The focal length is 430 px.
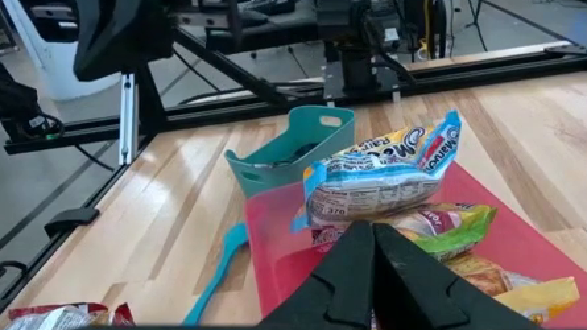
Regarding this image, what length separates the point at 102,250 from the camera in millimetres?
483

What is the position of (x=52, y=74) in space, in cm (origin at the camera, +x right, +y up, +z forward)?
(-205.4, 77.3, 387.2)

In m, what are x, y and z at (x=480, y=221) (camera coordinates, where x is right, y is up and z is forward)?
(0.127, -0.038, 0.280)

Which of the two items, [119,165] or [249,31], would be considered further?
[249,31]

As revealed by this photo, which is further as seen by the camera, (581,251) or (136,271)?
(136,271)

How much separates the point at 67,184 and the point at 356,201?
288.1 centimetres

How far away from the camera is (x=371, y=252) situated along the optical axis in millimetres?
83

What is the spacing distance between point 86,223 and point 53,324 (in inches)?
9.20

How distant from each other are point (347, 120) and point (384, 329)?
46.1 centimetres

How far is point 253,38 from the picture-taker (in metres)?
1.162

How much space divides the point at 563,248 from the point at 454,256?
0.133m

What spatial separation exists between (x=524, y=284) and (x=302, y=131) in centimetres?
39.3

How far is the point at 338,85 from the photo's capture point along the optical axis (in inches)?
29.16

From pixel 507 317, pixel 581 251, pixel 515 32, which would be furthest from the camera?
pixel 515 32

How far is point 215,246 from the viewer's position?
443 mm

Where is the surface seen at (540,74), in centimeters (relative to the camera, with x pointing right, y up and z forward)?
(40.1, 14.7, 66.2)

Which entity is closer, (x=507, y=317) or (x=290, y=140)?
(x=507, y=317)

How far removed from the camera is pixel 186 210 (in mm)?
520

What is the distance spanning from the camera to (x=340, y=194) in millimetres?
291

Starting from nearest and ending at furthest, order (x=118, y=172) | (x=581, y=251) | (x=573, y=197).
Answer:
(x=581, y=251)
(x=573, y=197)
(x=118, y=172)

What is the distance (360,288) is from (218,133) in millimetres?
664

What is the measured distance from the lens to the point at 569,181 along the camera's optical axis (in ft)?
1.353

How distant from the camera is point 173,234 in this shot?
1.574 ft
